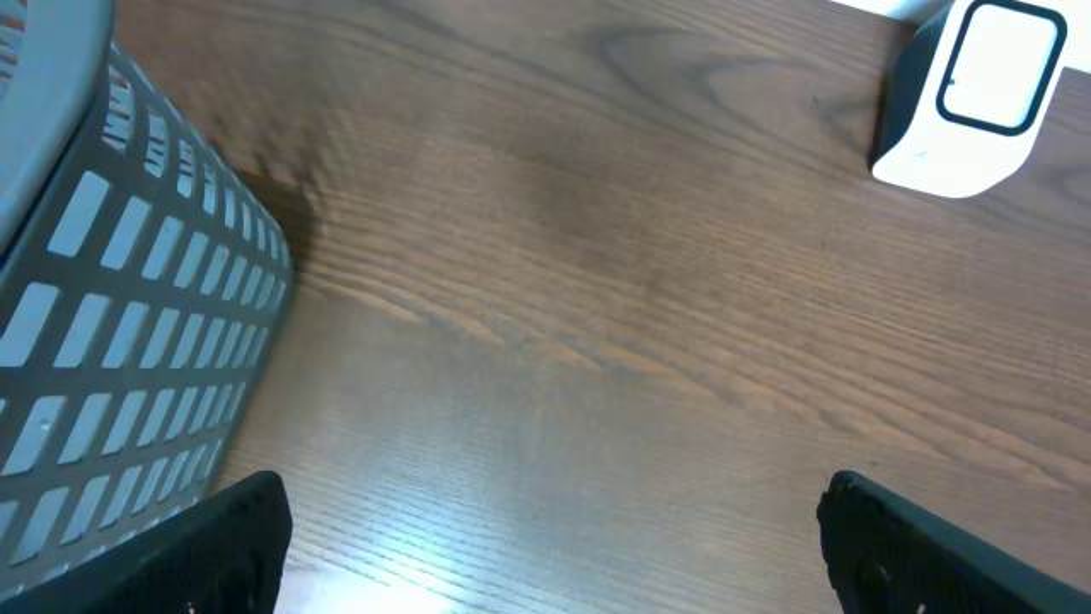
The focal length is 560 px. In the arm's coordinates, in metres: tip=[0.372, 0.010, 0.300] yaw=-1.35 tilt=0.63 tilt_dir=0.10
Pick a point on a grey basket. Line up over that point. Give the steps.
Grey basket: pixel (145, 266)
Spot straight below the gripper: (509, 426)
Error right in the picture ~ -0.142 m
Error up in the picture ~ 0.067 m
Picture right, in the arm's axes = (cos(yaw), sin(yaw)) = (cos(-1.35), sin(-1.35)) = (0.219, -0.976)
Picture up, in the arm's axes = (-sin(yaw), cos(yaw)) = (0.976, 0.219)
Move = error right * picture right + error up * picture up = -0.142 * (0.219, -0.976) + 0.067 * (0.976, 0.219) = (0.034, 0.153) m
Target = tip + move = (0.372, 0.010) + (0.034, 0.153) = (0.406, 0.163) m
Distance to move = sqrt(0.034**2 + 0.153**2) = 0.157 m
Lined up before moving (within 0.02 m)? 0.157 >= 0.02, so no
